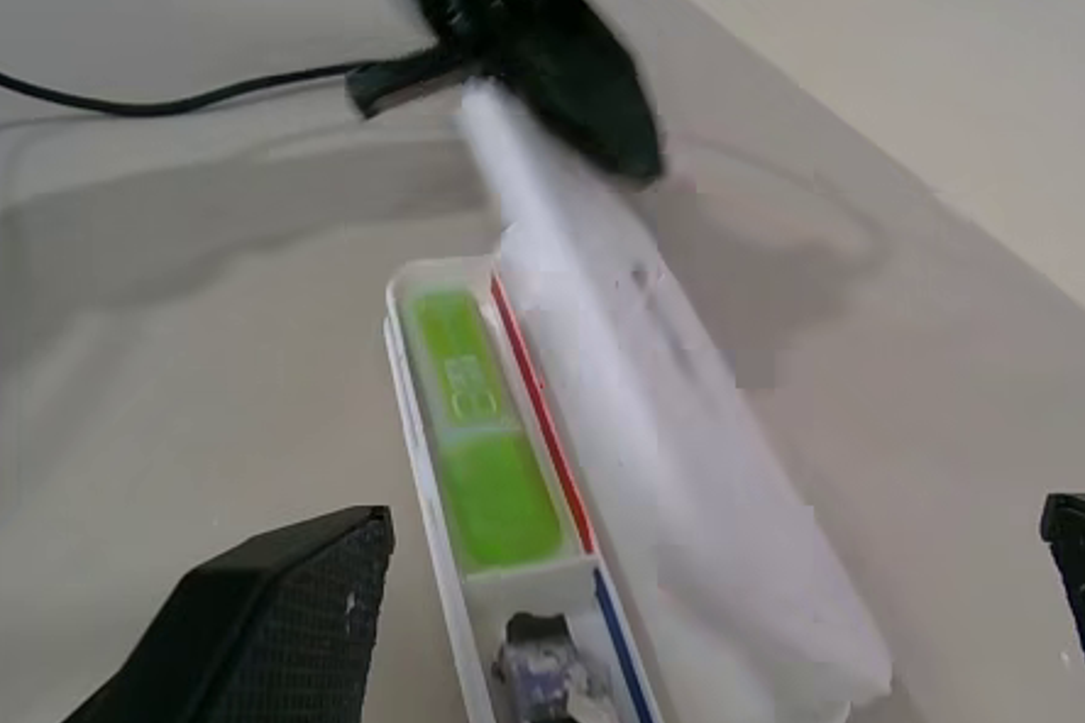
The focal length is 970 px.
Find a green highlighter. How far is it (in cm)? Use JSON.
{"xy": [502, 516], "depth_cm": 26.0}
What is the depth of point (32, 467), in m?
0.273
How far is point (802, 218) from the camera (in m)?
0.416
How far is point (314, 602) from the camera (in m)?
0.081
